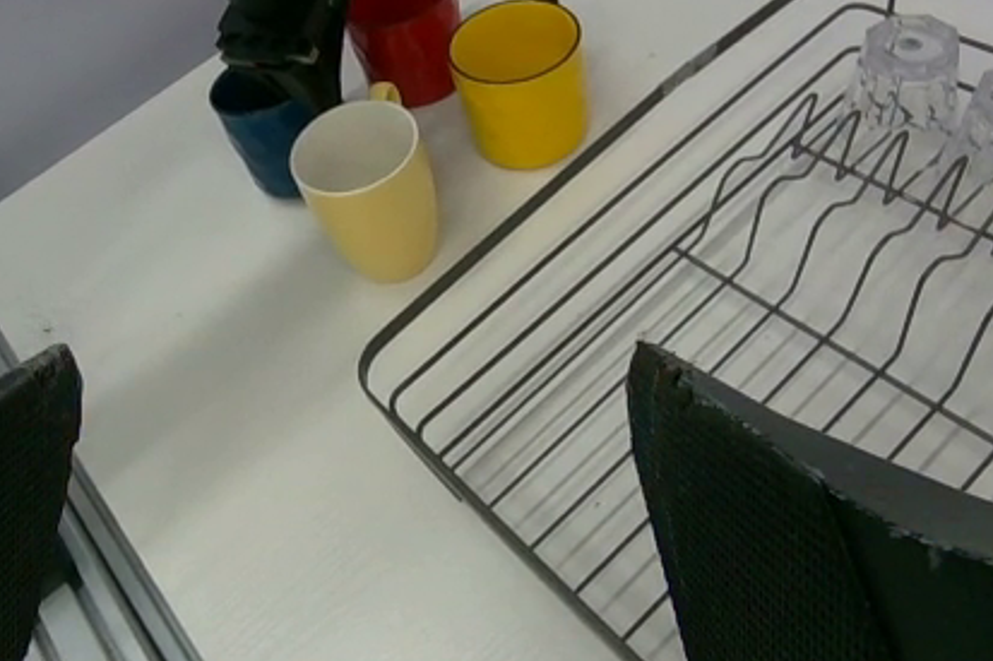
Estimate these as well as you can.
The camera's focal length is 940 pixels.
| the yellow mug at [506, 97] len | 11.7 centimeters |
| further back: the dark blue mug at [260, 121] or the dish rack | the dark blue mug |
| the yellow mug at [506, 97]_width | 7.8 centimeters |
